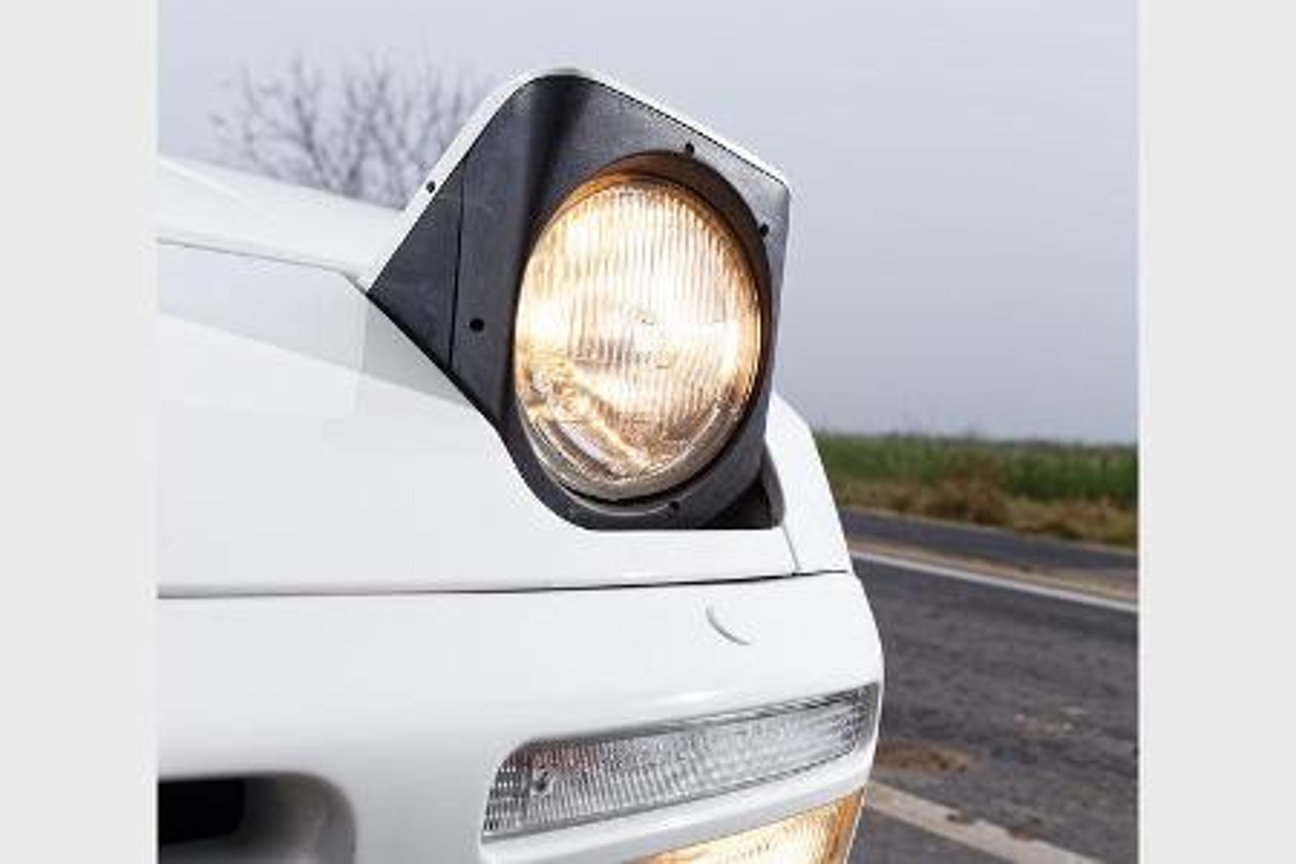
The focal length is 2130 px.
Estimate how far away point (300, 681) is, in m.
0.958
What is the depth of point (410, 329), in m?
1.112
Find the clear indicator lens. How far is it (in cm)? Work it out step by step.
Position in the image: (672, 761)
Edge pixels: (488, 804), (874, 718)
Span in pixels = √((874 - 488)² + (804 - 718)²) = 395 px
Physical span ≈ 20.4 cm
Distance from the camera = focal length × physical span / span in pixels = 2130 × 20.4 / 395 = 110.0 cm
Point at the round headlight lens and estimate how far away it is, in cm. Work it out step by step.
Position in the image: (635, 338)
Edge pixels: (617, 499), (649, 180)
Span in pixels = √((649 - 617)² + (499 - 180)²) = 321 px
Physical span ≈ 17.6 cm
Distance from the camera = focal length × physical span / span in pixels = 2130 × 17.6 / 321 = 116.8 cm
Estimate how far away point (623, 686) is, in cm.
104.6
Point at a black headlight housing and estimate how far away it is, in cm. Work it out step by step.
Position in the image: (502, 240)
Edge pixels: (502, 102), (704, 522)
Span in pixels = √((704 - 502)² + (522 - 102)²) = 466 px
Physical span ≈ 24.3 cm
Distance from the camera = focal length × physical span / span in pixels = 2130 × 24.3 / 466 = 111.1 cm
